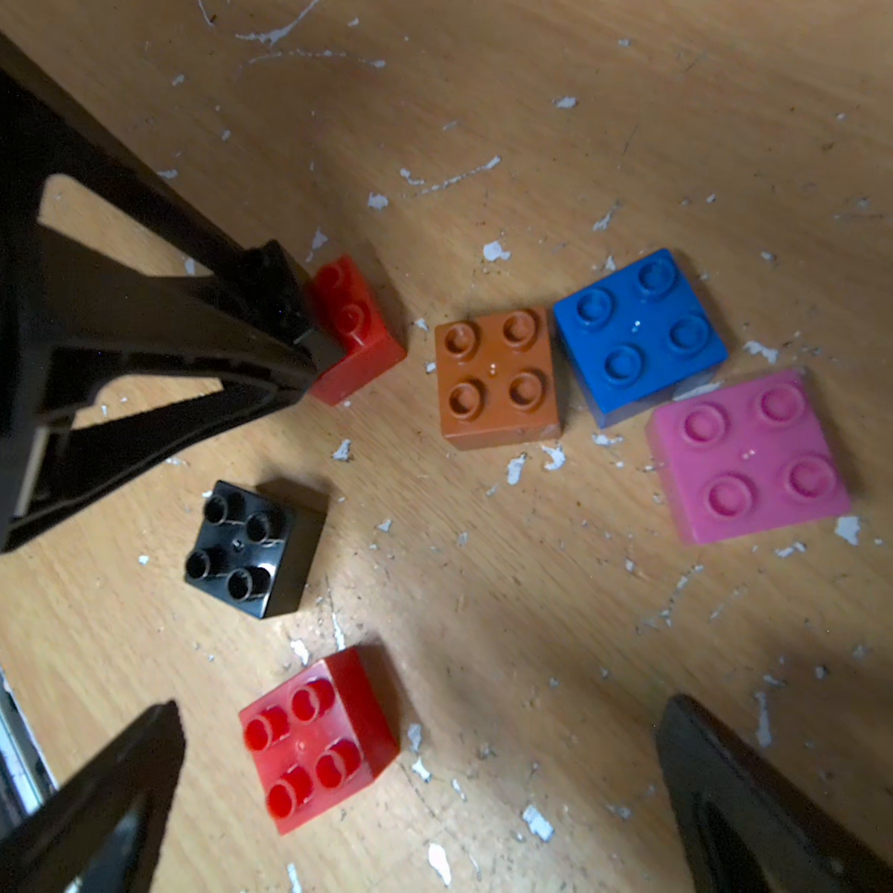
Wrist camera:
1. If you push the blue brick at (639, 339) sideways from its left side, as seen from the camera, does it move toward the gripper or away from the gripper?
Away from the gripper
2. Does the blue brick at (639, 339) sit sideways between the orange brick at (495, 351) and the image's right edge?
Yes
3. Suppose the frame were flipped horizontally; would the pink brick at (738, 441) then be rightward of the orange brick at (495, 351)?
No
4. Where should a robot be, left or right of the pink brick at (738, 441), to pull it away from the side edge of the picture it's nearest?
Left
